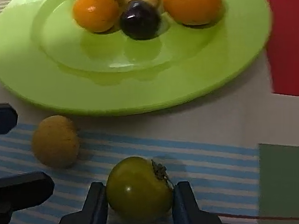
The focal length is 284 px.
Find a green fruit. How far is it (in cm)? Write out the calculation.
Pixel: (139, 189)
Endpoints: (106, 190), (172, 190)
Size in pixels = 172 - 106 = 66 px
True size ≈ 2.7 cm
Depth = focal length * true size / size in pixels = 284 * 2.7 / 66 = 11.6 cm
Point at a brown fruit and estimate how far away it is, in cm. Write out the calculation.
Pixel: (56, 141)
Endpoints: (55, 115), (55, 168)
Size in pixels = 168 - 115 = 53 px
True size ≈ 2.7 cm
Depth = focal length * true size / size in pixels = 284 * 2.7 / 53 = 14.5 cm
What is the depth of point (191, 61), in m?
0.165
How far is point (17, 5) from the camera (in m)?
0.224
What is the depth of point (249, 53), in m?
0.156
